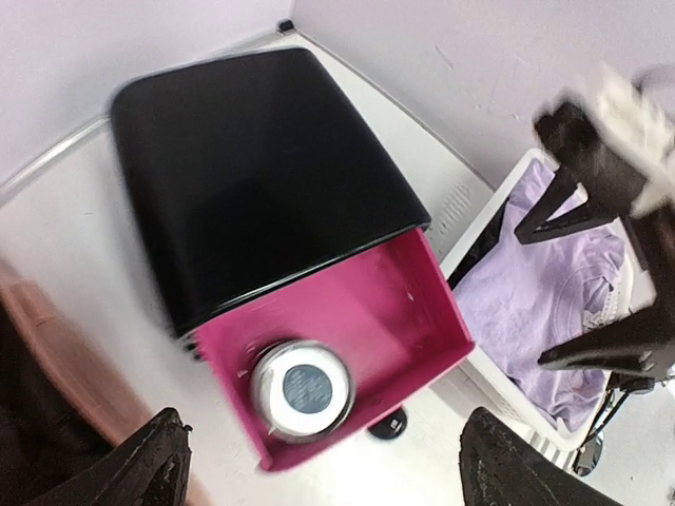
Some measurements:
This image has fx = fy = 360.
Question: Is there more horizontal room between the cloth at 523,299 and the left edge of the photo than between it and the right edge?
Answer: yes

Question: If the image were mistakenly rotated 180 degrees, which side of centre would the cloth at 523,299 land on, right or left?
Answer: left

